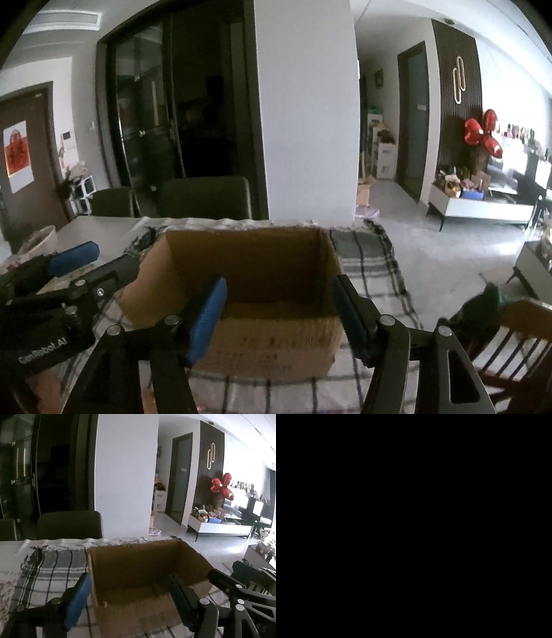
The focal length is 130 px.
Any idea how far the checked cloth seen at 55,566 is from the spot at 163,457 in centimetres?
Answer:
391.6 centimeters.
Find the distance between the spot at 200,572 and the spot at 202,466. Give it in centimetres.
Answer:
242.6 centimeters.
Please tell me the depth of the checked cloth seen at 55,566 as seen from the camera. Give it in centimetres.
Answer:
38.6 centimeters.
Checking: how far is the spot at 202,466 from my camera right now in centimetres?
Answer:
208.6 centimeters.
what is the distance from camera to the spot at 163,457 minus the distance to the spot at 142,465
Give it in centimetres.
Answer:
227.6 centimeters.
The spot at 200,572 is it farther from camera than the spot at 156,601? True or false?
Answer:
True.
